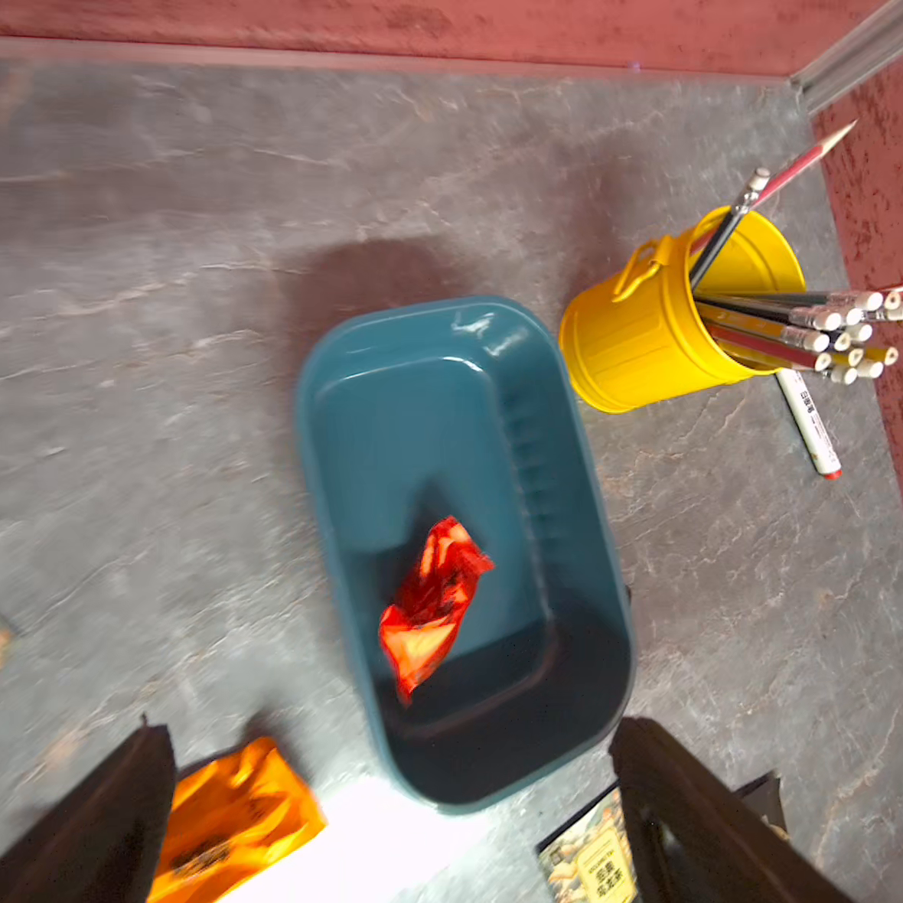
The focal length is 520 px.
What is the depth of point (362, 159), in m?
0.348
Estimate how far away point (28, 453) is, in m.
0.268
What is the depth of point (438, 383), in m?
0.345
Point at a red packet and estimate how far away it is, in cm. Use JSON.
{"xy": [424, 617], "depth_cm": 29.2}
